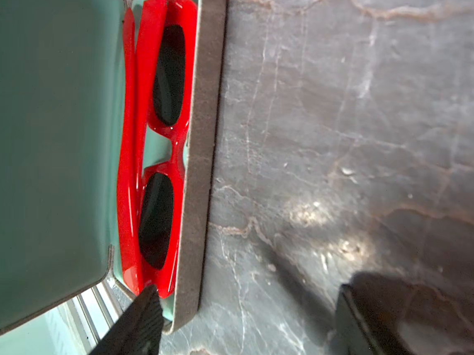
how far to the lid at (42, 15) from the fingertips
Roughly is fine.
0.14 m
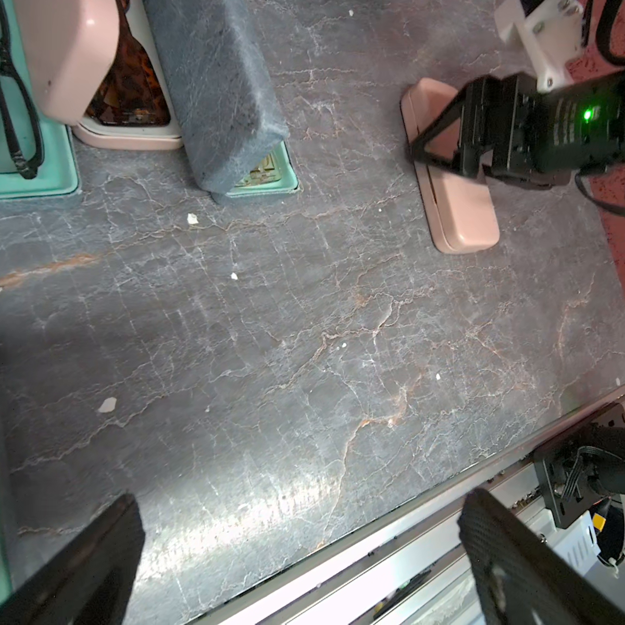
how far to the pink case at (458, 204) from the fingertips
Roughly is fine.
0.31 m
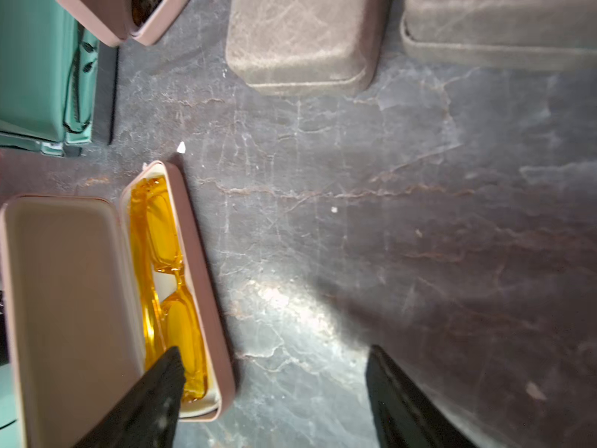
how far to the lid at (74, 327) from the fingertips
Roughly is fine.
0.15 m
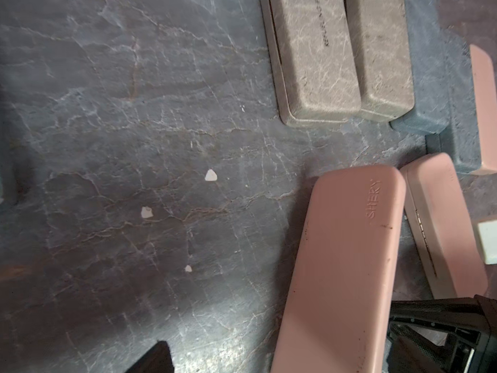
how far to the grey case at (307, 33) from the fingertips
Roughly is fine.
0.21 m
